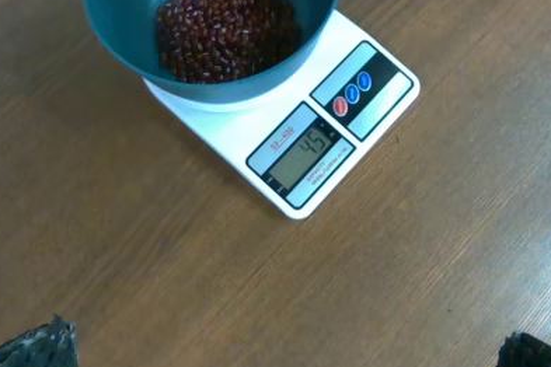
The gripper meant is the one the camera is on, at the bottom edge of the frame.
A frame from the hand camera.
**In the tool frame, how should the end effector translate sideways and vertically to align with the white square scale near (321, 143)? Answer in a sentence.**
It's 22 mm right and 48 mm down in the gripper's frame.

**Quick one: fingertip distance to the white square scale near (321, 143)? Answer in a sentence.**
The gap between the jaw tips and the white square scale near (321, 143) is about 266 mm.

